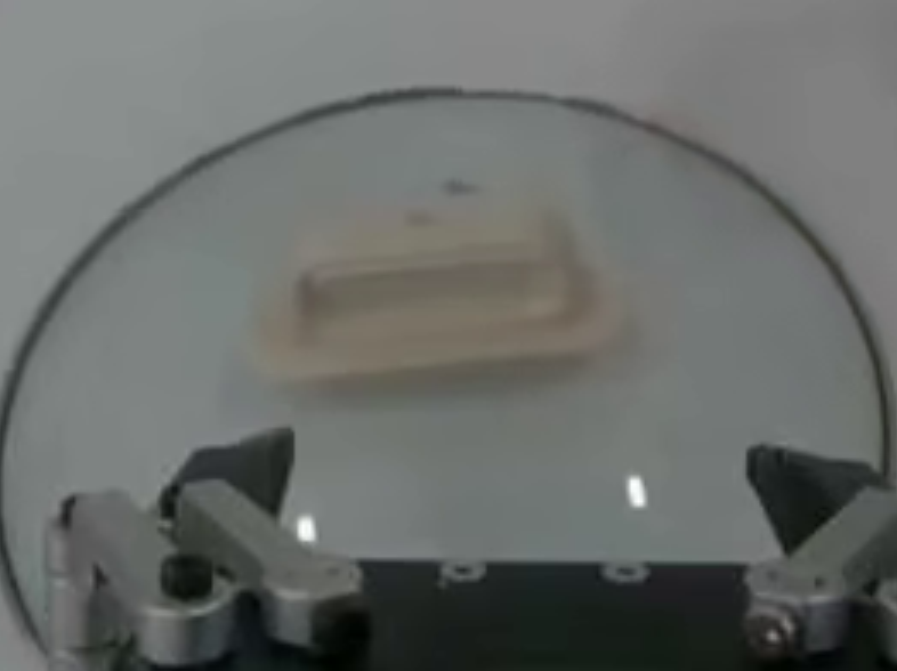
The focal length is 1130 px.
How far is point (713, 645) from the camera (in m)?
0.147
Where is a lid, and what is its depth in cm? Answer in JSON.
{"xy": [477, 282], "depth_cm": 33.8}
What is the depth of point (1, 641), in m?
0.310
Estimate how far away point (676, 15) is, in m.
0.500
